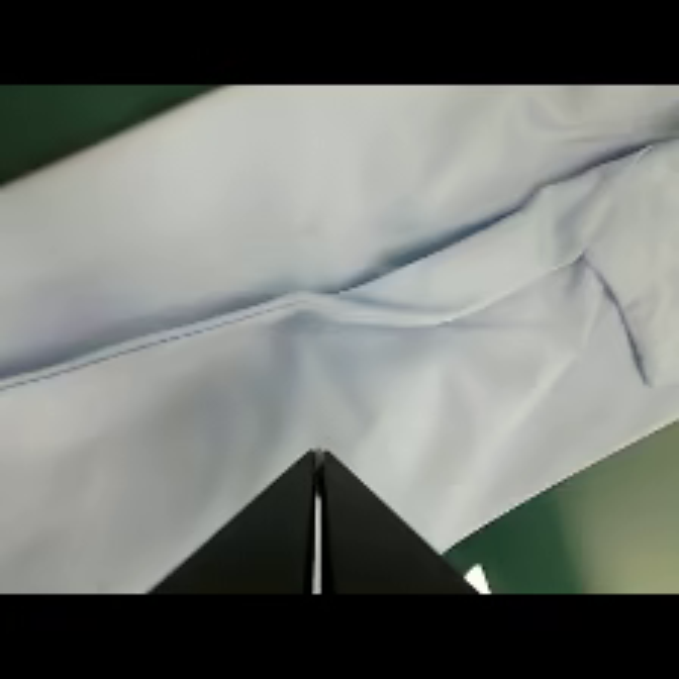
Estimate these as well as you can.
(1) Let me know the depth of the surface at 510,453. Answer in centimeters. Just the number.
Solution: 32.8
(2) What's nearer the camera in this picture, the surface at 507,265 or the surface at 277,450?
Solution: surface at 277,450
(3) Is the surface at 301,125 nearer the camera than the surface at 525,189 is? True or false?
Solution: True.
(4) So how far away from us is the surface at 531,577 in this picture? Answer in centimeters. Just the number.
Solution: 34.3
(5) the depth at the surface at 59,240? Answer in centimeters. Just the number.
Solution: 21.3
